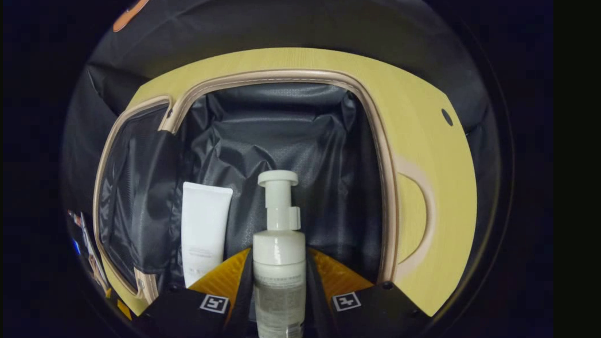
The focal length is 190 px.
Along the depth axis, the spot at pixel (230, 210) lies beyond the spot at pixel (290, 257) by 8 centimetres.
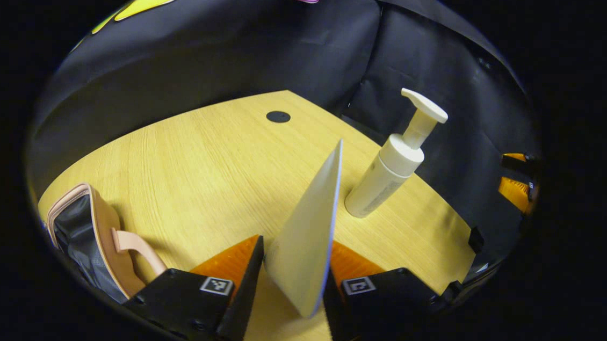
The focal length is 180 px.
Along the depth axis, the spot at pixel (352, 267) lies beyond the small square black-and-white marker tag at (216, 285) by 3 centimetres.
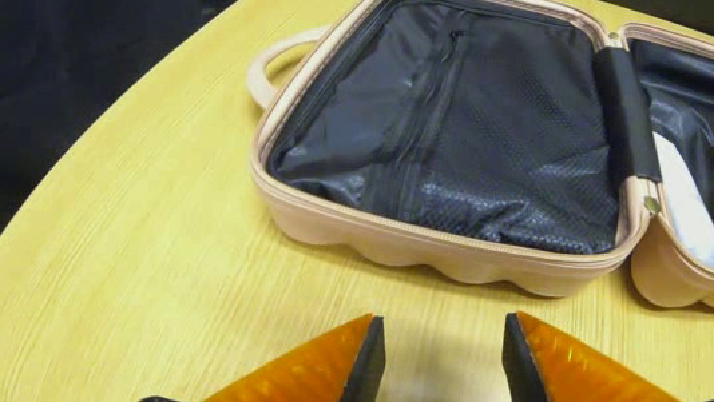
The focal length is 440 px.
Along the depth axis, the beige handle at (257, 70) lies beyond the suitcase at (459, 265) by 8 centimetres.
